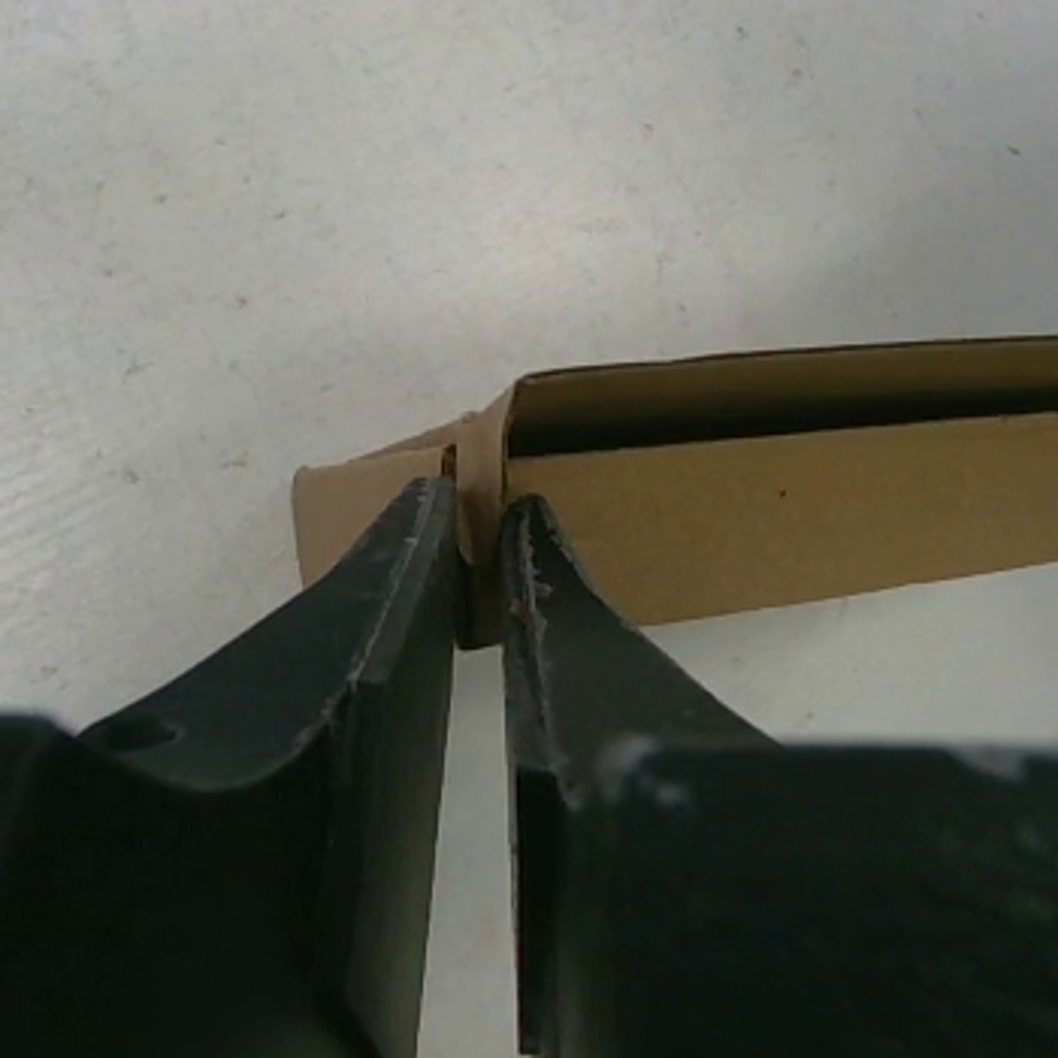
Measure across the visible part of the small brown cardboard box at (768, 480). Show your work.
Real size ≈ 3.5 cm
Endpoints: (753, 356), (783, 602)
Size in the image = √((783 - 753)² + (602 - 356)²) = 248 px
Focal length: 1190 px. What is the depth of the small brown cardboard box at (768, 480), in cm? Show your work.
Distance = focal length × real size / size in the image = 1190 × 3.5 / 248 = 16.8 cm
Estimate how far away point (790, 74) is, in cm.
29.8
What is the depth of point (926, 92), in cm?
31.5
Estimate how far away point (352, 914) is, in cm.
7.8
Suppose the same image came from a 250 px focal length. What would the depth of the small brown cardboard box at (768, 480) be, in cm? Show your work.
Distance = focal length × real size / size in the image = 250 × 3.5 / 248 = 3.5 cm
